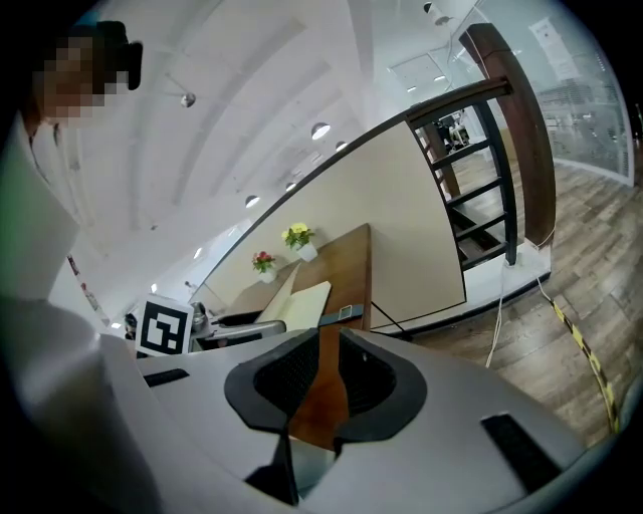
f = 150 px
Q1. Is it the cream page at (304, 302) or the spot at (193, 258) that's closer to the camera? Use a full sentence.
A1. When the cream page at (304, 302) and the spot at (193, 258) are compared by distance to the camera, the closer is the cream page at (304, 302).

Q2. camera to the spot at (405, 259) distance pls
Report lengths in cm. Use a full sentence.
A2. Looking through the camera, the spot at (405, 259) is about 59.6 centimetres away.

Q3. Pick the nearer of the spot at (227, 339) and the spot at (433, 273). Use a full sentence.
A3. Looking at the spot at (227, 339) and the spot at (433, 273), what sits nearer the lens is the spot at (227, 339).

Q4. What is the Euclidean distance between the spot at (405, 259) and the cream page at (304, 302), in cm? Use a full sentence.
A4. The estimated distance from the cream page at (304, 302) to the spot at (405, 259) is 46.6 centimetres.

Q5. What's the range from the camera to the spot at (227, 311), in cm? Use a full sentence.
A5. The spot at (227, 311) sits 80.2 centimetres from the camera.

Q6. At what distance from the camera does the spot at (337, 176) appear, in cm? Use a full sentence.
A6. In this image, the depth of the spot at (337, 176) is roughly 50.4 centimetres.

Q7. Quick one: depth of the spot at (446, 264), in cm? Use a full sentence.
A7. From the lens, the spot at (446, 264) is about 55.4 centimetres away.

